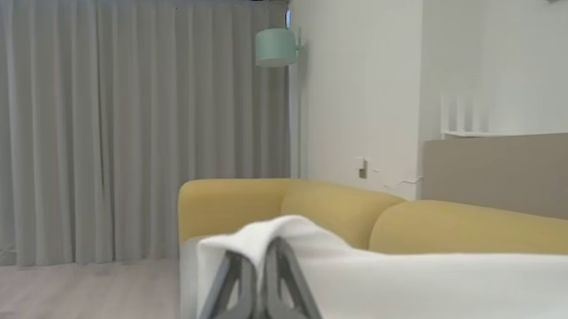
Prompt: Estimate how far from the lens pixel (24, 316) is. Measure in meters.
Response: approx. 2.16 m

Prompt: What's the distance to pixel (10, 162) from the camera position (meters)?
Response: approx. 3.23 m

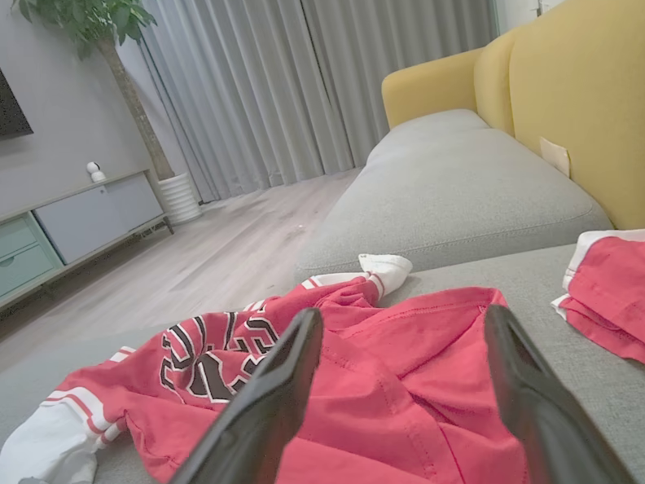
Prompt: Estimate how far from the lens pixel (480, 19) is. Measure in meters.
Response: approx. 3.27 m

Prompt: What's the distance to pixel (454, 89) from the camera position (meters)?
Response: approx. 2.64 m

